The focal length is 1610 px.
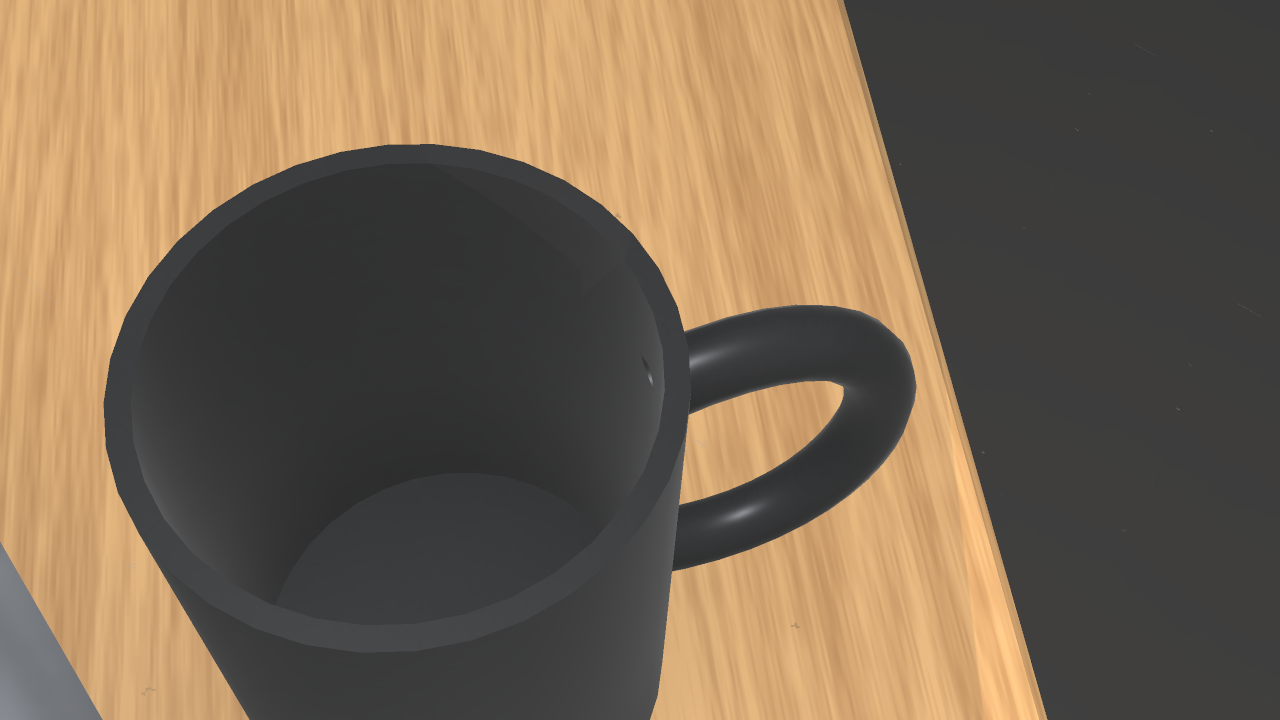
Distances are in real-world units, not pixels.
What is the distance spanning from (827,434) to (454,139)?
0.11 meters

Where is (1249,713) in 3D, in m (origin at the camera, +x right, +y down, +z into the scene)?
(0.366, 0.212, 0.964)

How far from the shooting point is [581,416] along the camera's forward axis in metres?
0.24

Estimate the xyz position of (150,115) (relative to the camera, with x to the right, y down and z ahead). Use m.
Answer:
(-0.096, -0.048, 0.314)

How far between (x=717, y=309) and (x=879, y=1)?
1004 millimetres

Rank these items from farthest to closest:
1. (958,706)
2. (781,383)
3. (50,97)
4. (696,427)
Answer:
(50,97) → (696,427) → (958,706) → (781,383)

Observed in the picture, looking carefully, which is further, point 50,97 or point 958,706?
point 50,97

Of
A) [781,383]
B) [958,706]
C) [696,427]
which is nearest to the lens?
[781,383]

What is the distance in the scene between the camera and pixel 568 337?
0.727ft

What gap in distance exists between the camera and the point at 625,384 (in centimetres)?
21.5

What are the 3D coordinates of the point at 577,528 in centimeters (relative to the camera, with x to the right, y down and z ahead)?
(-1.0, 2.8, 26.7)

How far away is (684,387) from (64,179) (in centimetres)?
17.2

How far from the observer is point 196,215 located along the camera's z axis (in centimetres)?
30.2

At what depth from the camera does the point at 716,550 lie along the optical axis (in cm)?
24.5

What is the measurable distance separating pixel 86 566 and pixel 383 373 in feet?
0.22

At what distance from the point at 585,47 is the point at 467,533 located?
111 millimetres

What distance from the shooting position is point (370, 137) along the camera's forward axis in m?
0.31

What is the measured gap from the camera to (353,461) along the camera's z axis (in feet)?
0.84

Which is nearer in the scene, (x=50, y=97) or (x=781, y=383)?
(x=781, y=383)

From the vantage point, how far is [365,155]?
19.8 centimetres

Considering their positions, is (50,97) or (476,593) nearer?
(476,593)

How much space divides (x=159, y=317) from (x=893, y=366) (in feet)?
0.30

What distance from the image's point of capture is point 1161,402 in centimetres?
107.1
